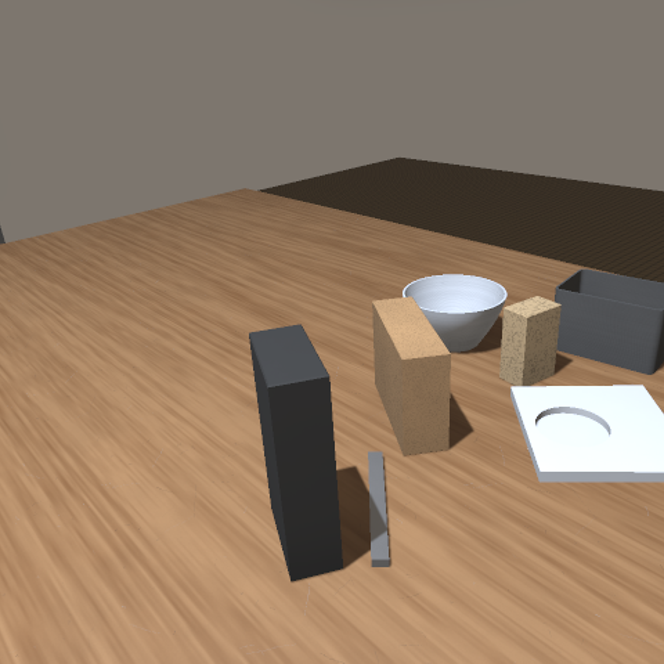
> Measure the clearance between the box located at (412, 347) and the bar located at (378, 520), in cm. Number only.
1.5
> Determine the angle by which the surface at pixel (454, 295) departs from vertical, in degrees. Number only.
24
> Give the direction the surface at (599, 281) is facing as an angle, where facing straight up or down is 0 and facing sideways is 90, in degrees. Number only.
90
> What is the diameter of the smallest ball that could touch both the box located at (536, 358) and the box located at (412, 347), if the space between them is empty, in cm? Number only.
7.3
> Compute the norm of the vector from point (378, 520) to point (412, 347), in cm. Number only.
11.8
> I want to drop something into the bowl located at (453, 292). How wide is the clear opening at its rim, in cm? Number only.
9.3
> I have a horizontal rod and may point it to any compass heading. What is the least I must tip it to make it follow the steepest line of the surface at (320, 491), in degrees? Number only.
90
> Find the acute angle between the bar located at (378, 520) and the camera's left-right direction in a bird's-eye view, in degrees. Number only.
88
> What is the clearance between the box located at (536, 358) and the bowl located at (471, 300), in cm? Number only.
3.2
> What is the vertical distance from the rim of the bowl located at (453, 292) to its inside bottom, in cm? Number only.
4.5
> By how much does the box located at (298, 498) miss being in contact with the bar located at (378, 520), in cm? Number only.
1.6
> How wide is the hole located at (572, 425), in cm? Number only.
5.2
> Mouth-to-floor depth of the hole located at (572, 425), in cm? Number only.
0.6
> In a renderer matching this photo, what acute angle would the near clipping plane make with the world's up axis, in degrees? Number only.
25
